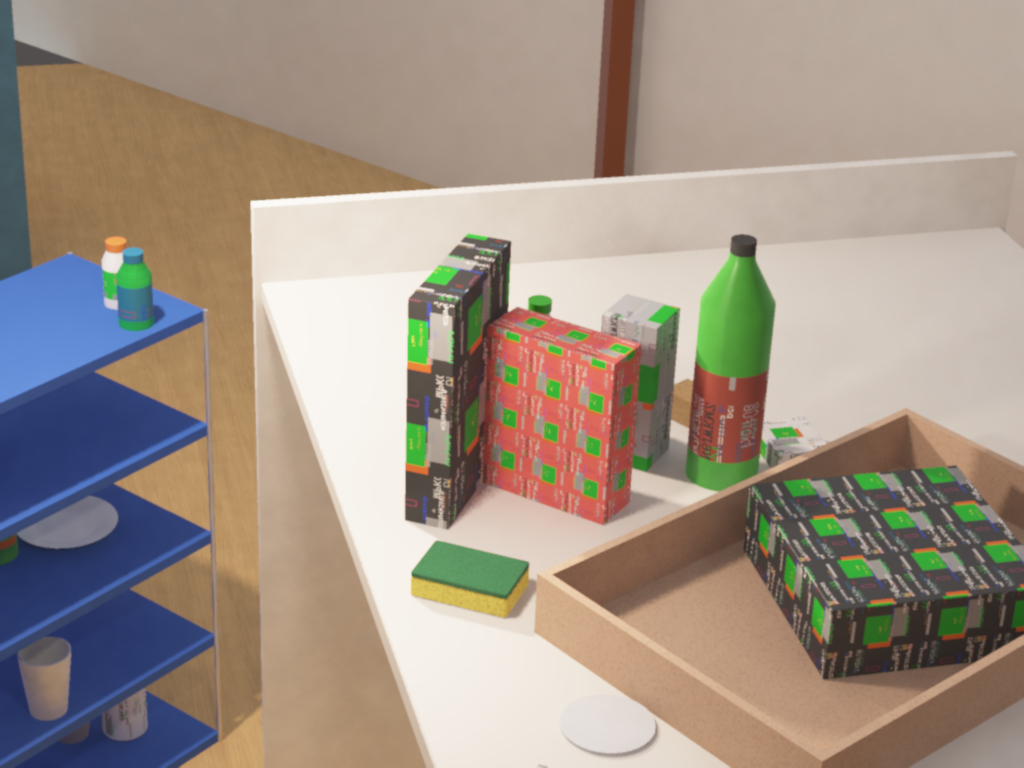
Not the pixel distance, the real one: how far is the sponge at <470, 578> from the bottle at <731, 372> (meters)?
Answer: About 0.41 m.
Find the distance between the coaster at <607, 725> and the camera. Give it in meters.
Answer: About 2.13 m.
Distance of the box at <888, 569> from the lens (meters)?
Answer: About 2.24 m.
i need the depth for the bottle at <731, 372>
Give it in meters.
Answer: About 2.47 m.
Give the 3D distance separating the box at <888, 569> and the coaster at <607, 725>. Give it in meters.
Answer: About 0.35 m.
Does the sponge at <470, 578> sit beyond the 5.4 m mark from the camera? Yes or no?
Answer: No.
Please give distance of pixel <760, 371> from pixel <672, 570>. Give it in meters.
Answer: About 0.27 m.
